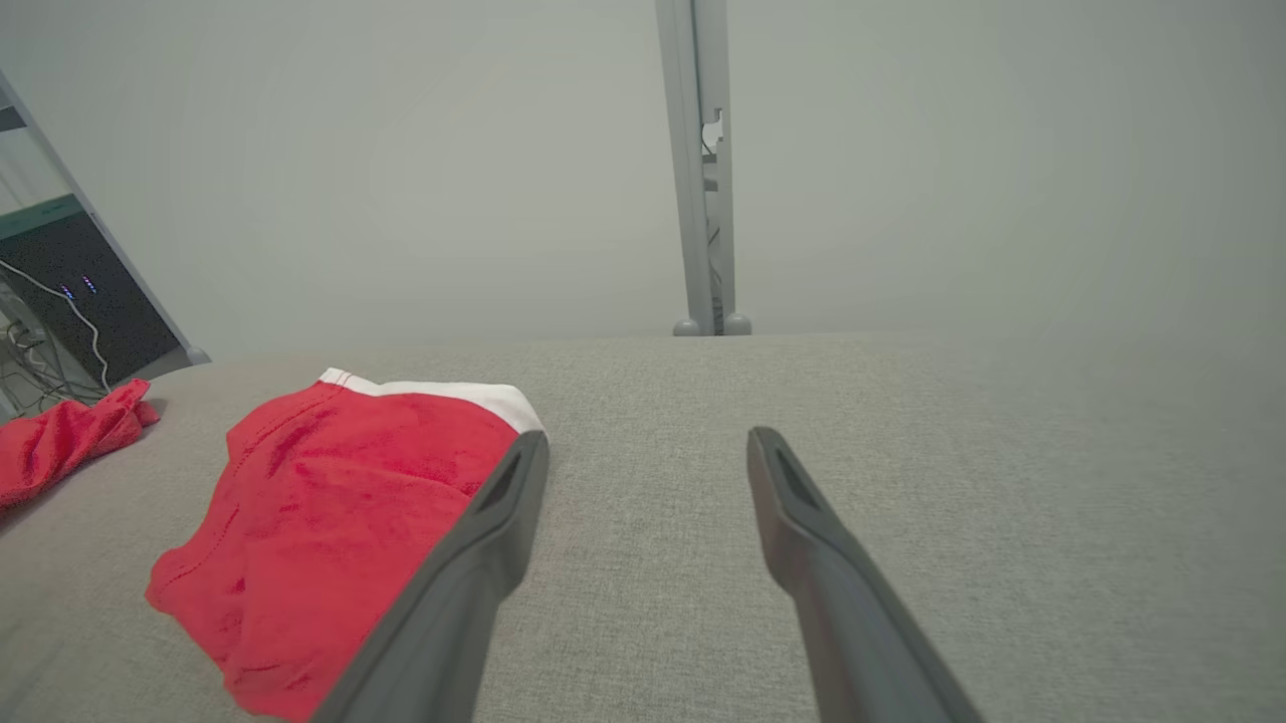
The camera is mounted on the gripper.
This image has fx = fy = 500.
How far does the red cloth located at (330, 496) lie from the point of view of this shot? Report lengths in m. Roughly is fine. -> 0.23 meters
